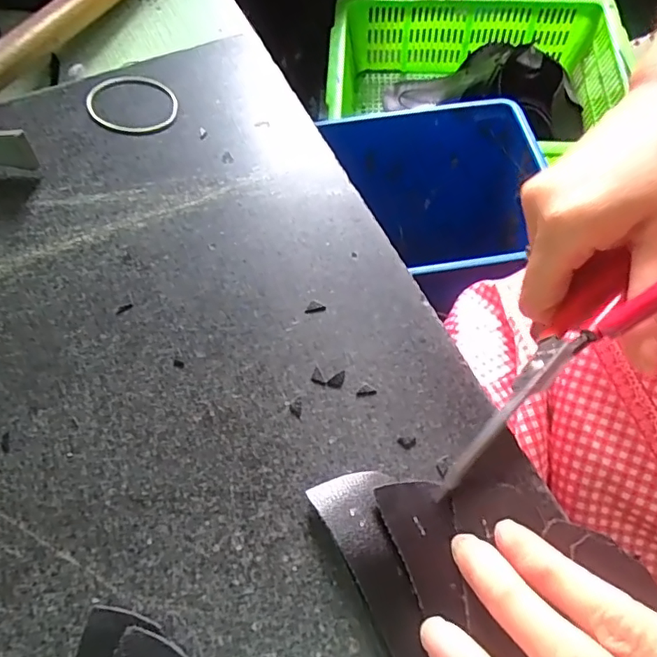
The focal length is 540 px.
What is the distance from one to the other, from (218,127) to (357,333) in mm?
156

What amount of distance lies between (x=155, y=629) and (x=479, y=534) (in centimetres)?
12.3

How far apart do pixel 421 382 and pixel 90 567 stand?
15.2 centimetres

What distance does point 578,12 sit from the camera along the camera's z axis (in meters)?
0.963

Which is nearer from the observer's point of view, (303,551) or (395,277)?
(303,551)

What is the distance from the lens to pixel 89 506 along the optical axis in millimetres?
216

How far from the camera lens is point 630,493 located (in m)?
0.289

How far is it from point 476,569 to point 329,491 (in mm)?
60

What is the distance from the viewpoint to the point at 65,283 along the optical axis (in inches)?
10.45

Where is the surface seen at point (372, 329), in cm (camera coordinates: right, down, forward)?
(2.1, 0.0, 25.3)

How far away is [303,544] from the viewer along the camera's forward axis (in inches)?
8.23

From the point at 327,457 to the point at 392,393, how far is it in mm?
40

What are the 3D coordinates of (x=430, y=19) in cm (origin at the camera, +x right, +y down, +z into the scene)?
(18.7, -56.4, 98.6)

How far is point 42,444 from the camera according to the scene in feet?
0.747

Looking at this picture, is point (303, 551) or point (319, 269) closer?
point (303, 551)

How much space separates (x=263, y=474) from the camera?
0.222 m

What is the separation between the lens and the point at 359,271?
0.268 meters

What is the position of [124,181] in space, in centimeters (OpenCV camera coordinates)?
(-11.2, -8.1, 29.6)

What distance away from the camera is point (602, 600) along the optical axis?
0.174m

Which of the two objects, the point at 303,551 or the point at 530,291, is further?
the point at 530,291

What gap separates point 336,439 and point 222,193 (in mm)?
148

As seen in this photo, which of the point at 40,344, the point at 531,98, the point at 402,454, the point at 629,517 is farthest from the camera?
the point at 531,98

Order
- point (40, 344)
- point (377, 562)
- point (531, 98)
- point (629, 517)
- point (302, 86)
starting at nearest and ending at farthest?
point (377, 562), point (40, 344), point (629, 517), point (531, 98), point (302, 86)
